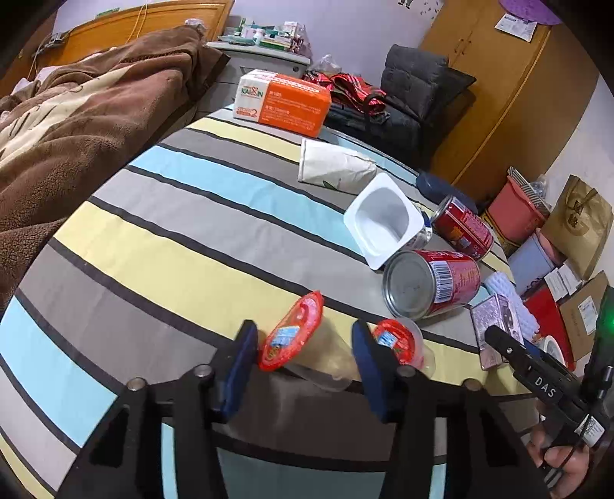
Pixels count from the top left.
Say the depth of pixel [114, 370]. 83 mm
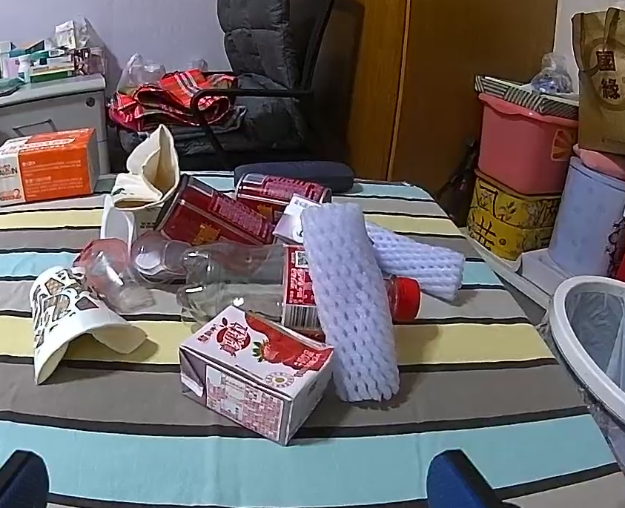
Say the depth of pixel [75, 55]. 1060 mm
